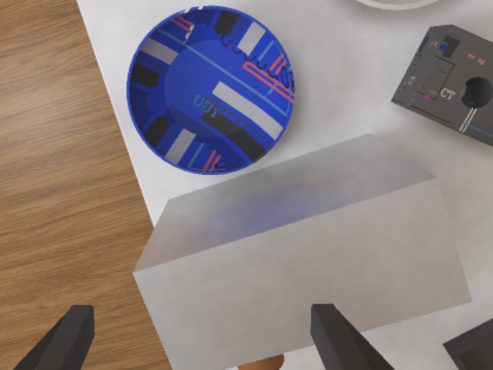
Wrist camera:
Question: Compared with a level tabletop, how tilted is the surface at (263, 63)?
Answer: 48 deg

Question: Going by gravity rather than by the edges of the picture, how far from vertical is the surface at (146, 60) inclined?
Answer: 31 deg

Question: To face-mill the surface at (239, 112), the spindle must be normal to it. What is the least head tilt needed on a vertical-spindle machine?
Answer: 0 deg

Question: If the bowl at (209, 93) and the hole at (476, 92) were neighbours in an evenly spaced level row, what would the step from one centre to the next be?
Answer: 6 inches

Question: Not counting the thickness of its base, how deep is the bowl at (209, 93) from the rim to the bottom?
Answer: 1 inch

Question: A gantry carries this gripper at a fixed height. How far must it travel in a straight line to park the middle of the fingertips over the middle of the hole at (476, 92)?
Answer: 6 inches

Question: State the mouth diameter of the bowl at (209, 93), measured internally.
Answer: 4 inches

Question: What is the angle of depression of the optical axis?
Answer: 74 deg

